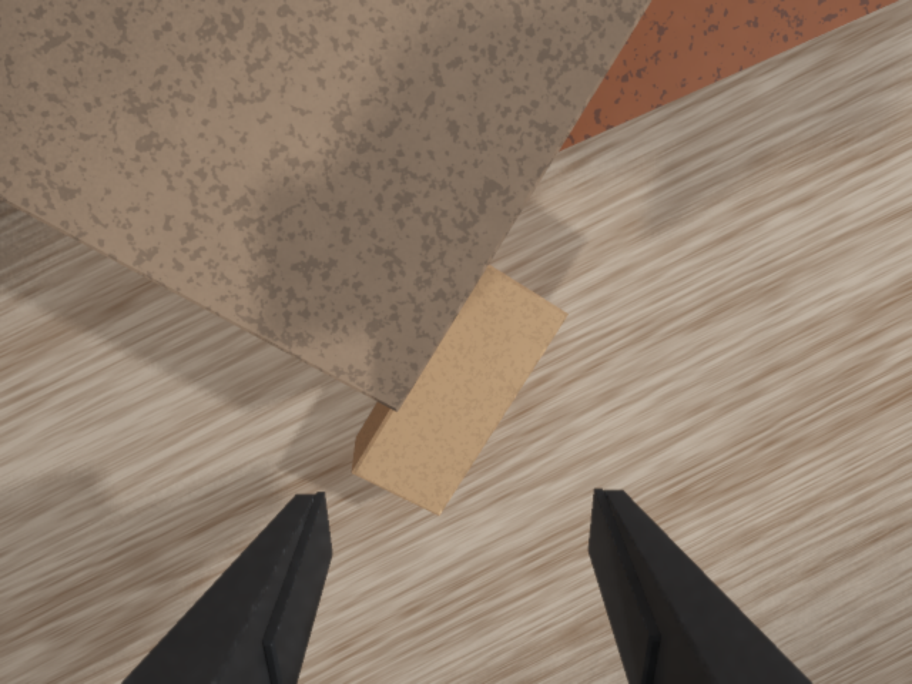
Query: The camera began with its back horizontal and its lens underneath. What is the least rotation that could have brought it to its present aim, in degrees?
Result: 15
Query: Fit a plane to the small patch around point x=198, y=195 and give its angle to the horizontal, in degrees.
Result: 0
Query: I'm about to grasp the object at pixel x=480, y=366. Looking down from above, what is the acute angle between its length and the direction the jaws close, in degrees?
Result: 57
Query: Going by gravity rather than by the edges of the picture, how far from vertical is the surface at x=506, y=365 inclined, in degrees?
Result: 90
